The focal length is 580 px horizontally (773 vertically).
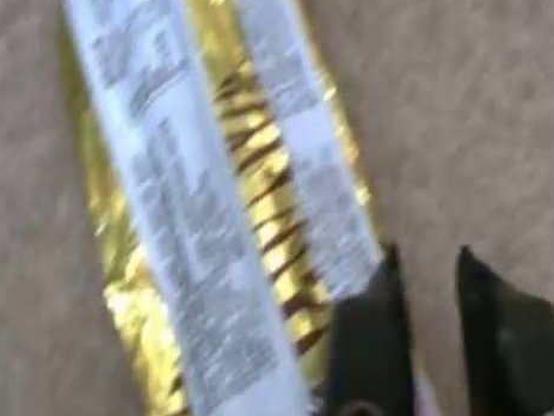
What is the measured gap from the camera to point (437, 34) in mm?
186

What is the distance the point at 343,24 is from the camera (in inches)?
7.60

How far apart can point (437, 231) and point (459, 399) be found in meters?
0.038

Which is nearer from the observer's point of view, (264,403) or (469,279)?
(469,279)

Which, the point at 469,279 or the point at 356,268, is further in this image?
the point at 356,268

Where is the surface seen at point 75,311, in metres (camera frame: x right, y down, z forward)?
(-0.056, 0.023, 0.176)

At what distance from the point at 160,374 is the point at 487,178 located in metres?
0.101

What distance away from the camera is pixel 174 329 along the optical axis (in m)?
0.151

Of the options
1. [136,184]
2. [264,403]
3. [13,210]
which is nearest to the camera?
[264,403]

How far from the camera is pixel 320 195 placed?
149mm

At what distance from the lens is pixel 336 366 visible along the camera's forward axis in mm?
94

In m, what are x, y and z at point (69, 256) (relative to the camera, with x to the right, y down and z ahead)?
(-0.059, 0.011, 0.182)

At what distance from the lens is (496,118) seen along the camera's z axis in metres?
0.173

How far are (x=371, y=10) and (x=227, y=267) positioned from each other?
86 mm

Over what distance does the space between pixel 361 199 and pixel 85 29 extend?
3.32 inches

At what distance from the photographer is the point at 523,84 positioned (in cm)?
17.6

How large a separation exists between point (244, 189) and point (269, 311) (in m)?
0.025

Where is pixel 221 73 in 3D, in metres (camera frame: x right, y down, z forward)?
(-0.013, -0.026, 0.160)

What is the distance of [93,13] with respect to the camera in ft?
0.574

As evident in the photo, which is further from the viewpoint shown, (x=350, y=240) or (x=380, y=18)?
(x=380, y=18)

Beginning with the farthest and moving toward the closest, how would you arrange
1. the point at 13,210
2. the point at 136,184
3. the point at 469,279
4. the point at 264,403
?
1. the point at 13,210
2. the point at 136,184
3. the point at 264,403
4. the point at 469,279

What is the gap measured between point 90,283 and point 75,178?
0.027 metres

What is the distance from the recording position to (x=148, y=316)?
0.155 meters
